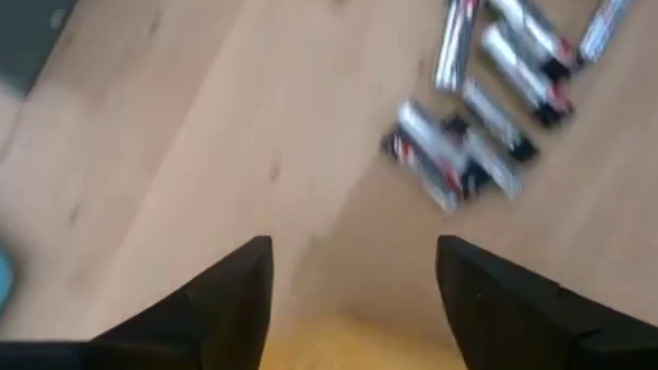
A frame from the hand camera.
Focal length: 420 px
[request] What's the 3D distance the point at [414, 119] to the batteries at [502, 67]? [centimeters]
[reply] It's about 4.2 cm.
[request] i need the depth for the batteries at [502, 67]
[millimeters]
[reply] The depth is 179 mm.
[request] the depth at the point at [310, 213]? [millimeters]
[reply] About 202 mm from the camera.
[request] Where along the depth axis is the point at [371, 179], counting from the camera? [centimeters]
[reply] Looks like 19.6 cm.
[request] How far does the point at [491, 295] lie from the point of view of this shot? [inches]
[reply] About 3.1 in.
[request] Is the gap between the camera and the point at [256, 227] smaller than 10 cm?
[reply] No
